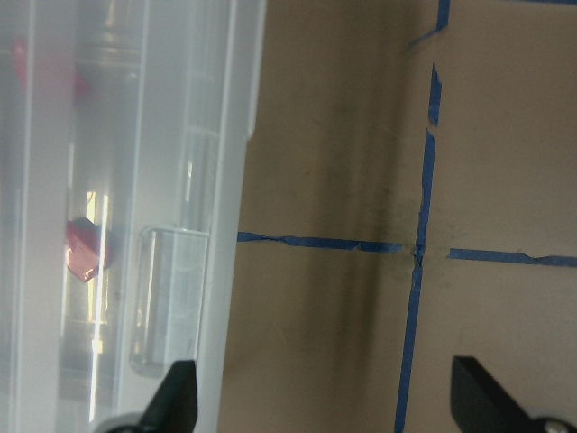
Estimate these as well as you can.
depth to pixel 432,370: 17in.
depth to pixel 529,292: 16in.
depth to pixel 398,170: 16in.
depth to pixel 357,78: 15in.
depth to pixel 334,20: 15in.
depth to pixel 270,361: 17in.
